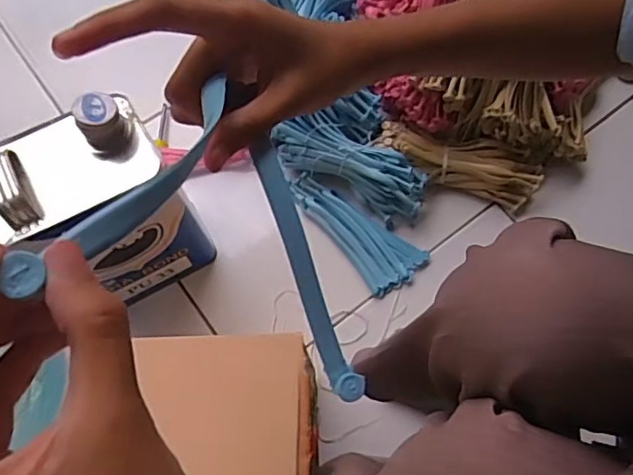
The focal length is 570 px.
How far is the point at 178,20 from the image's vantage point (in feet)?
0.791

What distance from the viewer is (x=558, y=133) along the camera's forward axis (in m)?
0.709

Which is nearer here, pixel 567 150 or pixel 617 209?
pixel 567 150

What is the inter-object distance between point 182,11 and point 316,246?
0.503 m

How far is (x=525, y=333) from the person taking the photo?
293 mm

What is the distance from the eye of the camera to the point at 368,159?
2.329ft

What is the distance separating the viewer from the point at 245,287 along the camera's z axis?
30.13 inches

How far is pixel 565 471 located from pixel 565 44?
0.240 metres

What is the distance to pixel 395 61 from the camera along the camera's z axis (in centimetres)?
30.6

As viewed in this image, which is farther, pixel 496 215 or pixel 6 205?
pixel 496 215

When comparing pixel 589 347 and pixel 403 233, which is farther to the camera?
pixel 403 233

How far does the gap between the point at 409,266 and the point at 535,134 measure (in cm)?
23.0

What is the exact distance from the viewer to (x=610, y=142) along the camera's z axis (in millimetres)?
810

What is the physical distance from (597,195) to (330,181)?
17.00 inches

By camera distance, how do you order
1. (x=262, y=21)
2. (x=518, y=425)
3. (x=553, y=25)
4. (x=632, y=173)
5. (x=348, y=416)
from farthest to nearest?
1. (x=632, y=173)
2. (x=348, y=416)
3. (x=553, y=25)
4. (x=518, y=425)
5. (x=262, y=21)

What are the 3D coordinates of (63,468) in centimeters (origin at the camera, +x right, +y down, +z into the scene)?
(-6.1, 5.6, 14.4)

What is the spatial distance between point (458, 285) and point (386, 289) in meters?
0.371

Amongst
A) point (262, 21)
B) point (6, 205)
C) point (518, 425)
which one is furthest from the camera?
point (6, 205)

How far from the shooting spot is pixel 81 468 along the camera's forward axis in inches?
5.72

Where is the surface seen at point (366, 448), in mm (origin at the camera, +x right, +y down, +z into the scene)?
(58, 239, 648)

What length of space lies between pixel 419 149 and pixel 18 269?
2.053 ft

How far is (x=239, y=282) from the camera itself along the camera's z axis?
762 millimetres

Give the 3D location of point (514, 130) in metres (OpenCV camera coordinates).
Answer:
(0.245, -0.132, 0.691)
